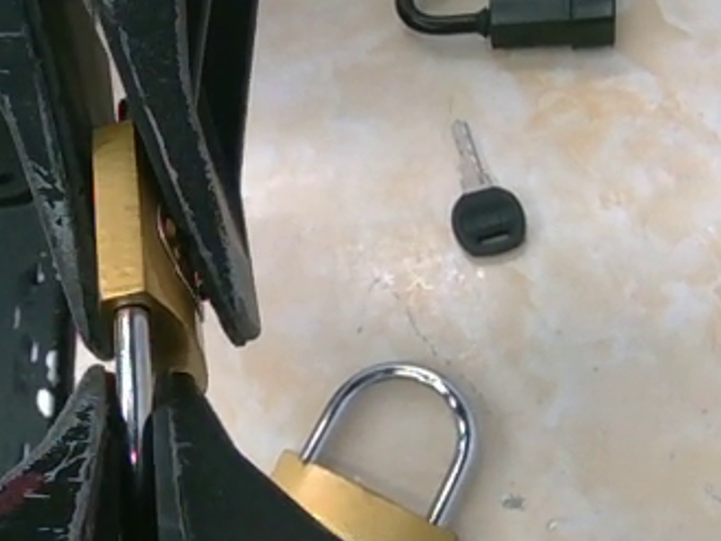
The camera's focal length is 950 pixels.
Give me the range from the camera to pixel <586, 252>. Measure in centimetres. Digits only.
37

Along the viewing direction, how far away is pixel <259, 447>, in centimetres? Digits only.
36

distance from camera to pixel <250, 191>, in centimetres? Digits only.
41

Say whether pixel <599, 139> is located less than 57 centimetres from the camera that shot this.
Yes.

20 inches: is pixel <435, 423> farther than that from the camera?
No.

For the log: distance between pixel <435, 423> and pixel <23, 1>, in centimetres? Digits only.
25

